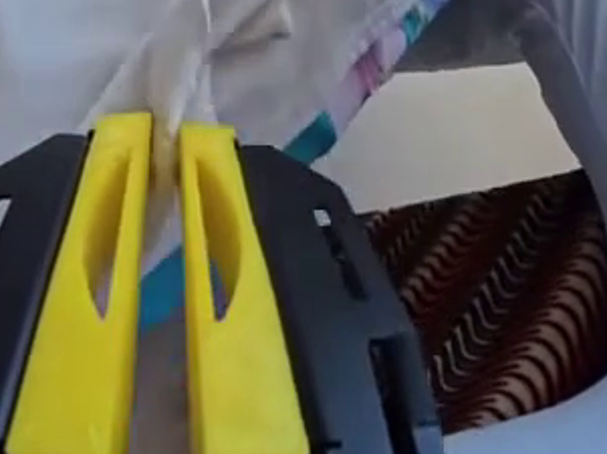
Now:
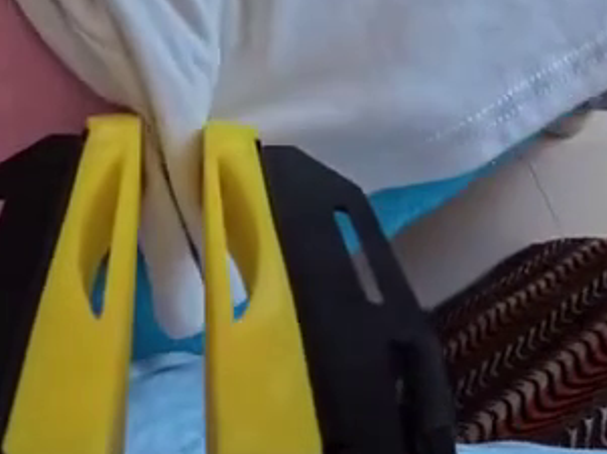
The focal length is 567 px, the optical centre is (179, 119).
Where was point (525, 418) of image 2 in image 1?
hidden
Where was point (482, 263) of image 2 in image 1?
hidden
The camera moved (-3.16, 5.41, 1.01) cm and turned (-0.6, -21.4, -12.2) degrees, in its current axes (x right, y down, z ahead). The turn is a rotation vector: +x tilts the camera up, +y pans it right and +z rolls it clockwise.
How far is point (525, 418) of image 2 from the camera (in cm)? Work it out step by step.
In image 1: hidden, so can't triangulate
Depth by eye ≈ 37.6 cm
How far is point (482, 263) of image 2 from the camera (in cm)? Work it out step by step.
In image 1: hidden, so can't triangulate
Depth by eye ≈ 78.0 cm
